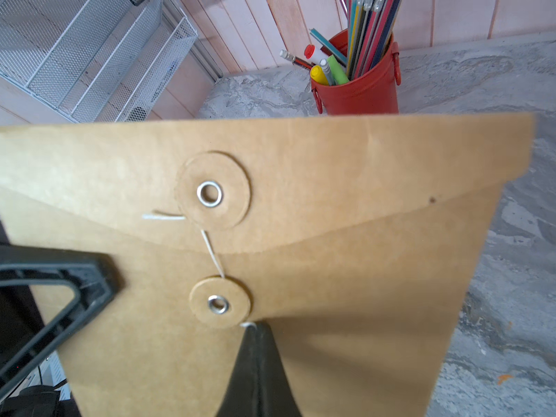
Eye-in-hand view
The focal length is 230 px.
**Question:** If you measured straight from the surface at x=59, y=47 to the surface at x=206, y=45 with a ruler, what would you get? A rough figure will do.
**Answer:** 35 cm

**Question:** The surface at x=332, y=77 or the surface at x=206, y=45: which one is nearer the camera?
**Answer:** The surface at x=332, y=77

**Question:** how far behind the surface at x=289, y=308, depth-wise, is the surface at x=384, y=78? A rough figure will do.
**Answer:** 20 cm

